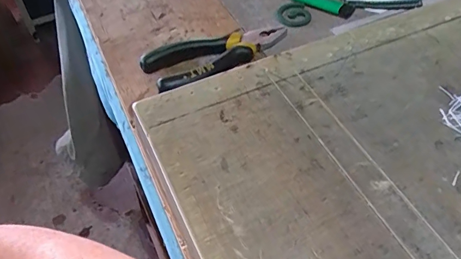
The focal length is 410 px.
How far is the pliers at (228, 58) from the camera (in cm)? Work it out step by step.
Edges: (145, 73), (282, 26)
Real size across the view: about 14.8 cm
Size in the image = sqrt((282 - 145)^2 + (73 - 26)^2) = 145 px
Distance = focal length * real size / size in the image = 410 * 14.8 / 145 = 41.8 cm
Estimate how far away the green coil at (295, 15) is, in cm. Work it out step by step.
Edges: (276, 14), (311, 14)
Real size across the view: about 4.1 cm
Size in the image = 311 - 276 = 35 px
Distance = focal length * real size / size in the image = 410 * 4.1 / 35 = 48.0 cm
